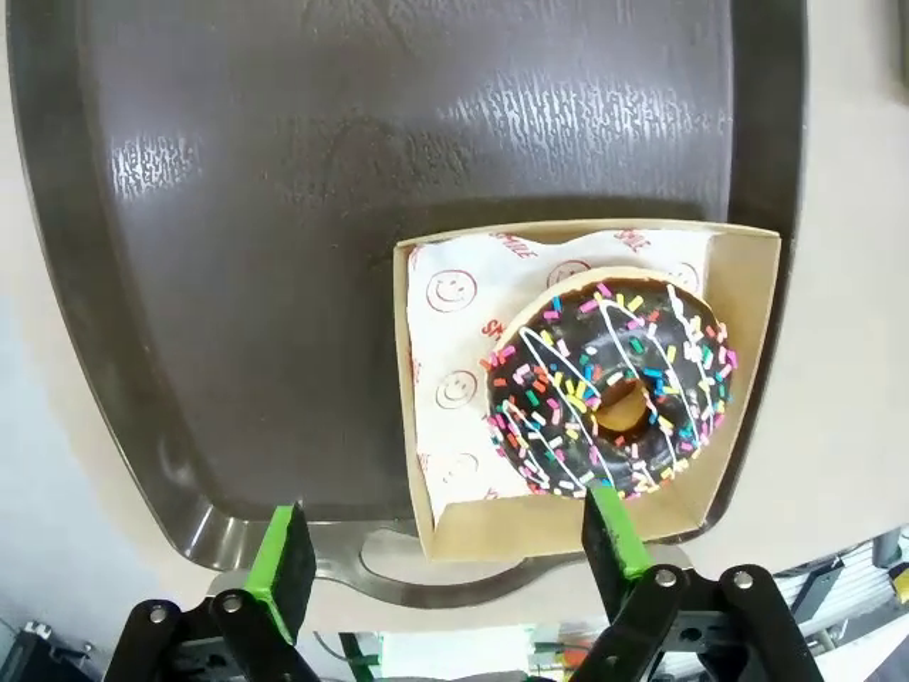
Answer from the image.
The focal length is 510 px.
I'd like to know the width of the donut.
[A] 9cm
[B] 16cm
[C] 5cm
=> [A]
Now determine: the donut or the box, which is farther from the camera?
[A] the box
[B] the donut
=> [A]
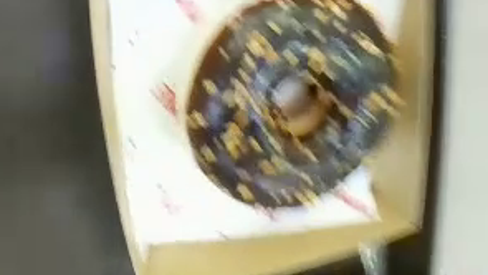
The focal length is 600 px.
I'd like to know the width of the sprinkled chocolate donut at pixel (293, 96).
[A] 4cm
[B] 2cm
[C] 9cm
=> [C]
